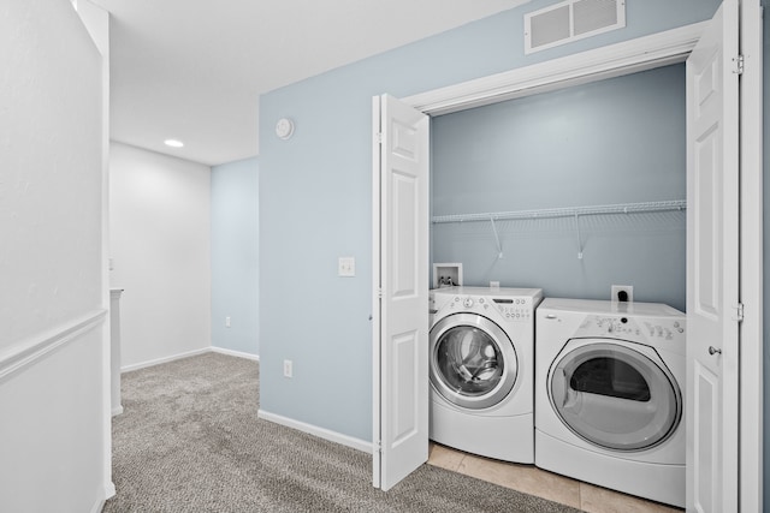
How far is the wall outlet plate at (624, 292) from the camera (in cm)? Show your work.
Endpoints: (610, 293), (633, 293)
Physical size: about 14.8 cm
Size in the image = 633 - 610 = 23 px
Focal length: about 390 px
Distance = focal length * physical size / size in the image = 390 * 14.8 / 23 = 251.0 cm
